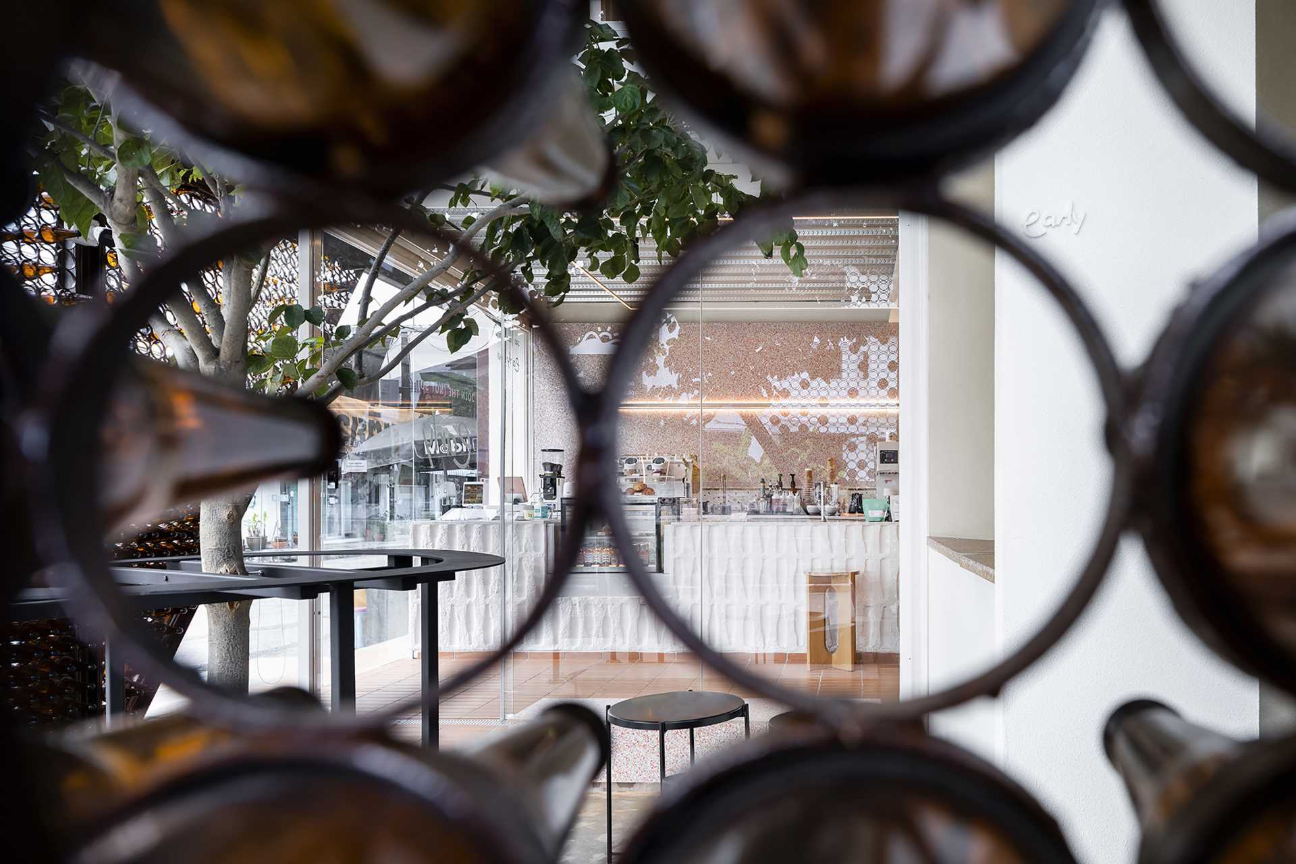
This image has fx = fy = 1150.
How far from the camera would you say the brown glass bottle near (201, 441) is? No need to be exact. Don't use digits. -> fifty-four centimetres
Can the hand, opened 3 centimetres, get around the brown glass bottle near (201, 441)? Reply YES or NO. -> NO
